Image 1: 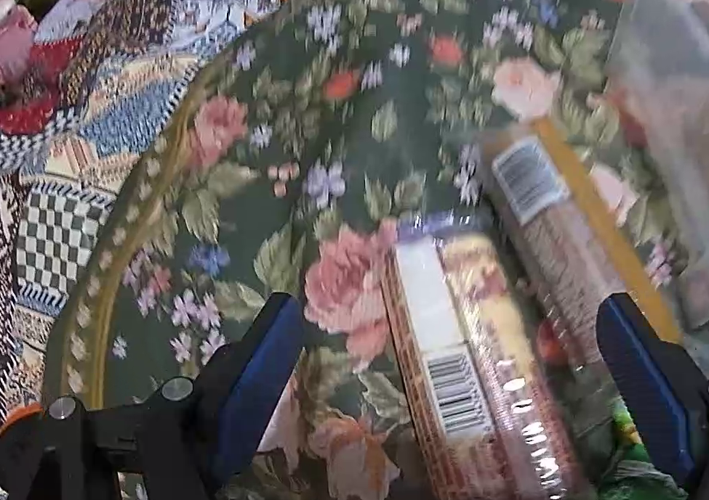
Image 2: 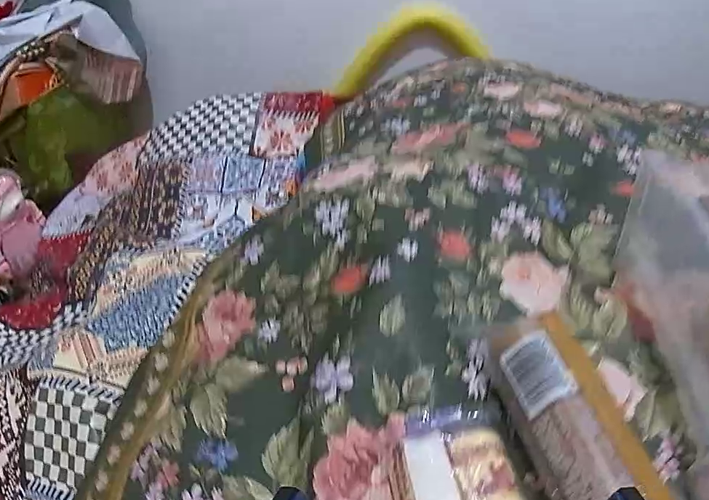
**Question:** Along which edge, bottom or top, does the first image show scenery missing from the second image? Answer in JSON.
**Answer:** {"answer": "bottom"}

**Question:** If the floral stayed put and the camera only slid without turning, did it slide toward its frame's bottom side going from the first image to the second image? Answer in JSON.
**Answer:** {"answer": "no"}

